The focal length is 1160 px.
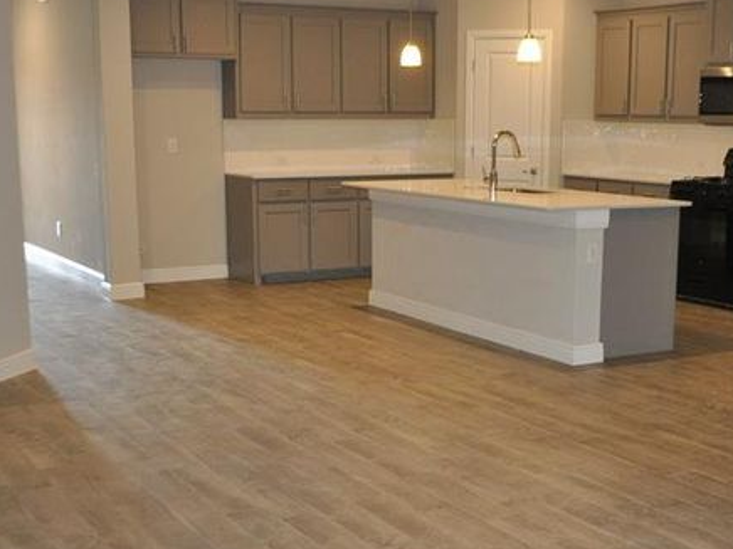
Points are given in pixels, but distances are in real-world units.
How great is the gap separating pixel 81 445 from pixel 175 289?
454 centimetres

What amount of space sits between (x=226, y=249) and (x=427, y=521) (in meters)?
6.44

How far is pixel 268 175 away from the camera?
997cm

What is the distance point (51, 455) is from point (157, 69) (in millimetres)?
5360

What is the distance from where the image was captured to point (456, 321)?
7.81 m

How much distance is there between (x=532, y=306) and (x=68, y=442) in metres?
2.98

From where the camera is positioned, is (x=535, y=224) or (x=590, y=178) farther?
(x=590, y=178)

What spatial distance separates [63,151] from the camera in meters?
10.4

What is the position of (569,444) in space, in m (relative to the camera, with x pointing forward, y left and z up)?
(5.20, -0.92, -0.77)

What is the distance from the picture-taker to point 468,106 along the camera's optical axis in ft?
34.5

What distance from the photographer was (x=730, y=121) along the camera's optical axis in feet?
29.2

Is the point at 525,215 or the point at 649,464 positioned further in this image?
the point at 525,215

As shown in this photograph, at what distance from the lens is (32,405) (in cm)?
600

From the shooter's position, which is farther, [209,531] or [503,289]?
[503,289]

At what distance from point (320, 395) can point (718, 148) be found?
486 centimetres

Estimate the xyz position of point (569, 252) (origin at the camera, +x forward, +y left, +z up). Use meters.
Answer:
(6.70, -1.18, 0.13)

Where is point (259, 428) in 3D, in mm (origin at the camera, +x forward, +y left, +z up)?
(5508, 500, -731)

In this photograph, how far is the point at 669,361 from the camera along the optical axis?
688 centimetres

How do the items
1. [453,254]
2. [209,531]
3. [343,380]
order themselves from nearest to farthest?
[209,531]
[343,380]
[453,254]

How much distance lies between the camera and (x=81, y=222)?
1011 cm

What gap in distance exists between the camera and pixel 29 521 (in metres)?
4.32

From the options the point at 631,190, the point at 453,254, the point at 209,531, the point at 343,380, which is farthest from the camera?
the point at 631,190

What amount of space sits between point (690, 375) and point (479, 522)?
2765 millimetres
